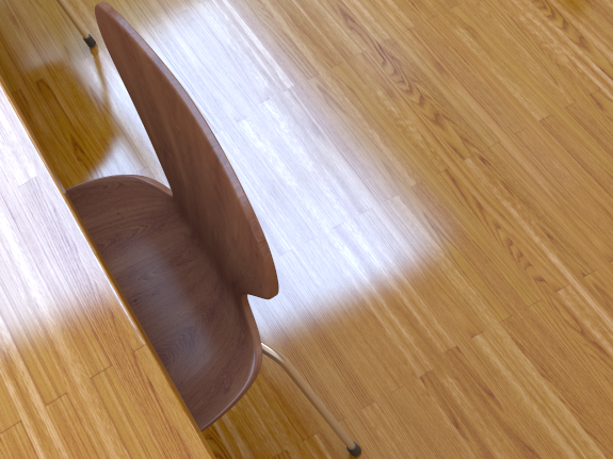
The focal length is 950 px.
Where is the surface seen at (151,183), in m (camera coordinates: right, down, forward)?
(-0.20, -0.06, 1.24)

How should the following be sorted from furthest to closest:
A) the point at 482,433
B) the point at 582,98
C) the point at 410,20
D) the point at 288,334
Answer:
the point at 410,20, the point at 582,98, the point at 288,334, the point at 482,433

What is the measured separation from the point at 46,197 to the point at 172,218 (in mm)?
241

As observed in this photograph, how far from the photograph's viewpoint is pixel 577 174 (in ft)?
5.29

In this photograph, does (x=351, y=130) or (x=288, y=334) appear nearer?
(x=288, y=334)

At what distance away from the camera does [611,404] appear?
56.3 inches

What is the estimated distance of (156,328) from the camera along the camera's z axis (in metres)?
1.18

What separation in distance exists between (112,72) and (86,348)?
1.03 metres

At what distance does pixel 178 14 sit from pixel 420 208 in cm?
66

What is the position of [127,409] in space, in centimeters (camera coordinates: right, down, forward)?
(-17, 17, 89)

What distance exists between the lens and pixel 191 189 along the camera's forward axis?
109cm

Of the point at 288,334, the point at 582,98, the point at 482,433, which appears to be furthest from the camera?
the point at 582,98

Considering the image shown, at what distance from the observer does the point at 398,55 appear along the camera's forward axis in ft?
5.82

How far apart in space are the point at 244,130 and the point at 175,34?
0.92 feet

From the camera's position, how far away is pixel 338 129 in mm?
1717

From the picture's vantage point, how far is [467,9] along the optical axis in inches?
71.0

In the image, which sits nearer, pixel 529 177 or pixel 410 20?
pixel 529 177

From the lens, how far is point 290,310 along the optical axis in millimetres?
1568

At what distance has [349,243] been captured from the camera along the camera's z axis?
1.61 m

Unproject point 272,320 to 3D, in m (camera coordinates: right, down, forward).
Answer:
(-0.06, 0.15, 1.56)

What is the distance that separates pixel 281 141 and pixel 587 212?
55cm

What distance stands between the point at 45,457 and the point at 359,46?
113cm

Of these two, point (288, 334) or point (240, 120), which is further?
point (240, 120)
